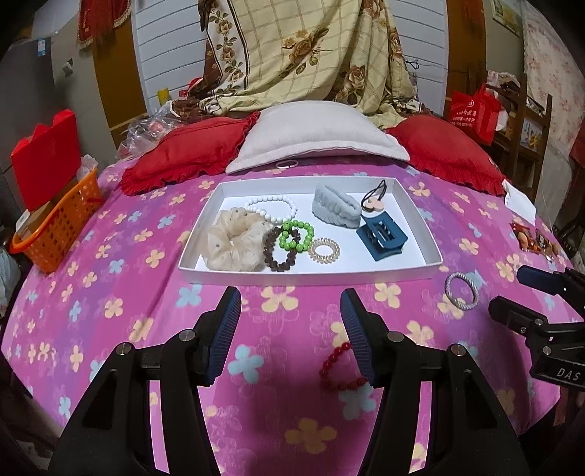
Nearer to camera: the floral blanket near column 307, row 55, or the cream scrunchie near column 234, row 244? The cream scrunchie.
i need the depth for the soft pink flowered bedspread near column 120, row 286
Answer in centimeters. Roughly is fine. 28 centimeters.
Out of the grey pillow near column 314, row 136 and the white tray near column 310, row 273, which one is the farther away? The grey pillow.
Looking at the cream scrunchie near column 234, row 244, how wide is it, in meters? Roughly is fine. 0.08 meters.
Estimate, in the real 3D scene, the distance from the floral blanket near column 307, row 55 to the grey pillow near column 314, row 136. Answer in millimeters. 641 millimeters.
